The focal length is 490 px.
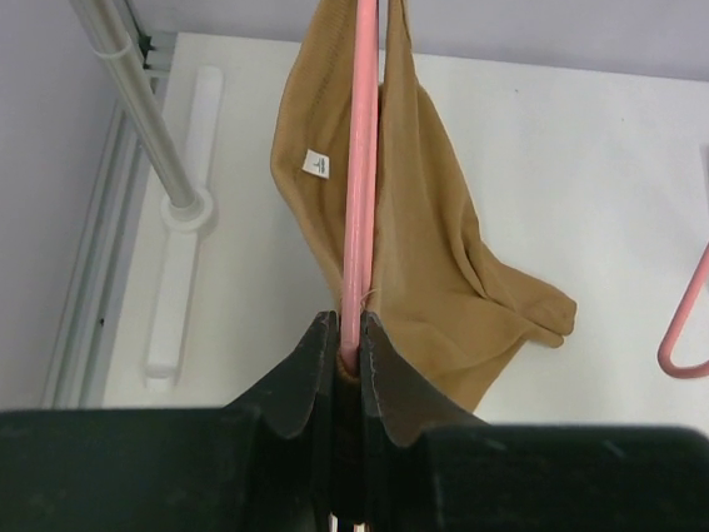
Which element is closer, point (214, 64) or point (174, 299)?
point (174, 299)

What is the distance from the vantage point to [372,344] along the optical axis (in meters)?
0.113

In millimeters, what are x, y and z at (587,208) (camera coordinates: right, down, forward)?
(274, -68, 577)

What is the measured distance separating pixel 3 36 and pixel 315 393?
0.479 meters

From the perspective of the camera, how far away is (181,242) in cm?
50.2

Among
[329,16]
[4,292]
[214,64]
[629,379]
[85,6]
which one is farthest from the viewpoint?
[214,64]

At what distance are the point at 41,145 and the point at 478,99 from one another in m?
0.494

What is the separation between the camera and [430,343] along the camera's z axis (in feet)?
1.559

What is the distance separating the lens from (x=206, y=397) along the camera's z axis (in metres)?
0.474

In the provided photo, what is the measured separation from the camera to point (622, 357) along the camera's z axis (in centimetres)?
52.1

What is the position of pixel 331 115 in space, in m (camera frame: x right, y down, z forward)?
(-0.009, -0.062, 0.202)

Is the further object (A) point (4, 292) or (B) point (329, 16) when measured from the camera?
(A) point (4, 292)

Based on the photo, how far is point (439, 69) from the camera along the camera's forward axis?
0.626 meters

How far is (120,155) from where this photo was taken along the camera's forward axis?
0.574 m

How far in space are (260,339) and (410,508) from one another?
18.60 inches

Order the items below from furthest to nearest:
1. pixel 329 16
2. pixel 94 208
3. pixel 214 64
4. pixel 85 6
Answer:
pixel 214 64, pixel 94 208, pixel 85 6, pixel 329 16

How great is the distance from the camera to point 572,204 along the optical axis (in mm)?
577

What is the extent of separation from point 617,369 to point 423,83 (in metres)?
0.402

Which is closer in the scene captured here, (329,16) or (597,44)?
(329,16)

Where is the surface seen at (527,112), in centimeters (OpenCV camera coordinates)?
(21.8, -19.4, 61.5)

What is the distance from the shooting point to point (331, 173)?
20.5cm

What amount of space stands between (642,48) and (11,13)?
0.695 metres

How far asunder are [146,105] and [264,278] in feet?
0.733
